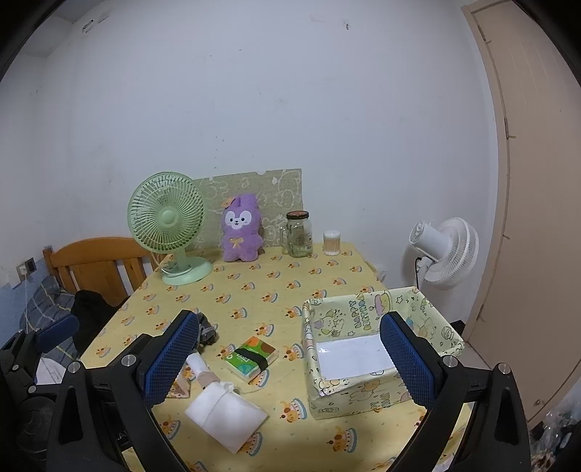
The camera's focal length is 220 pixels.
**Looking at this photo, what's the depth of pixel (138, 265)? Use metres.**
The camera is 0.804 m from pixel (138, 265).

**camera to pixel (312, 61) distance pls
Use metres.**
Roughly 0.592 m.

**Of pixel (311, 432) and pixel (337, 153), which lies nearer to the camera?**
Pixel (311, 432), it seems.

